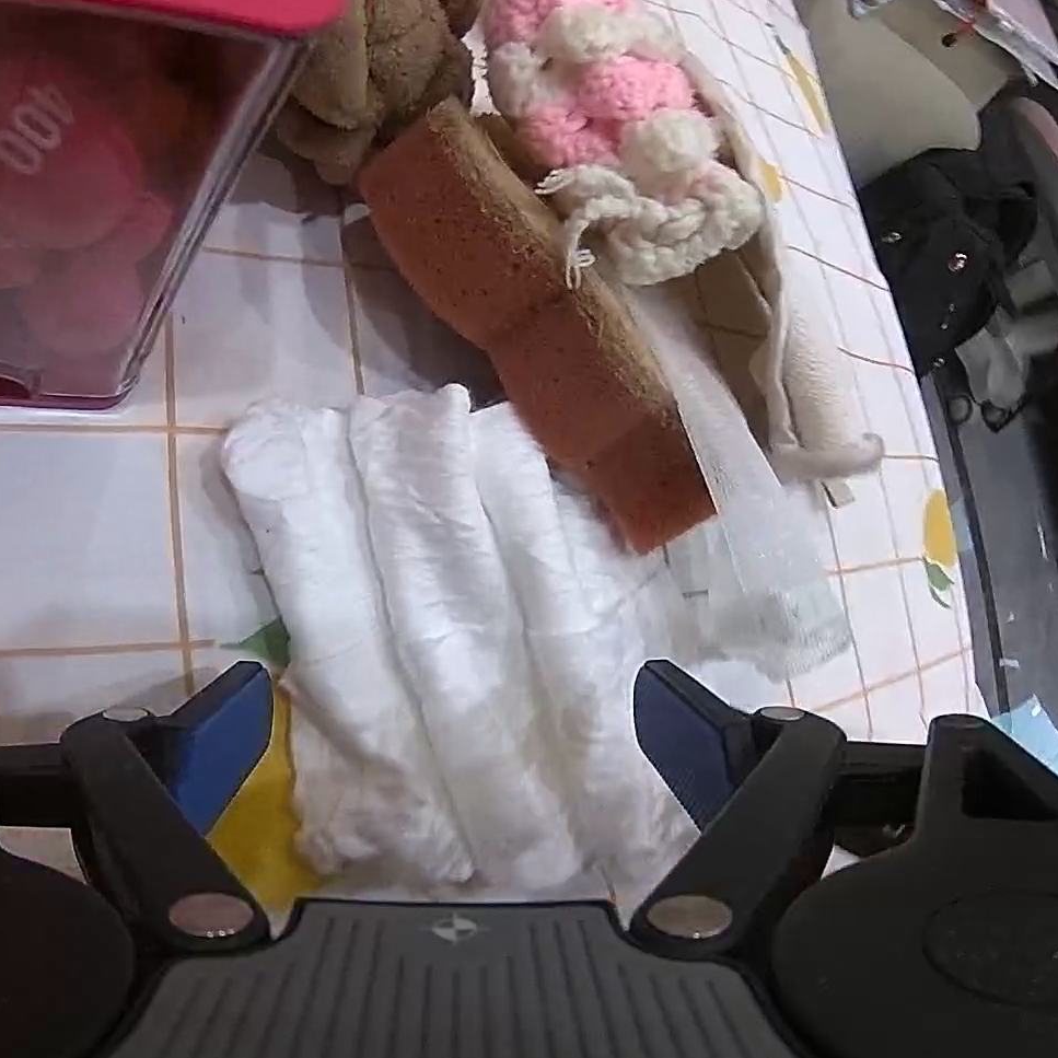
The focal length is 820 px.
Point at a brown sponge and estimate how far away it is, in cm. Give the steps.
Pixel: (464, 229)
Edge pixels: (496, 372), (607, 284)
Span in the image = √((607 − 496)² + (372 − 284)²) = 142 px
Real span ≈ 3.3 cm
Depth = focal length × real span ÷ span in the image = 820 × 3.3 ÷ 142 = 19.1 cm
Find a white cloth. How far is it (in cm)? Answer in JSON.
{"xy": [471, 624], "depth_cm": 16.8}
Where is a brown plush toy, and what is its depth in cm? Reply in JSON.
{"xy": [392, 56], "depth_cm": 17.5}
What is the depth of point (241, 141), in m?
0.106
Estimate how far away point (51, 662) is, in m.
0.152
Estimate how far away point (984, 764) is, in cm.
7.7
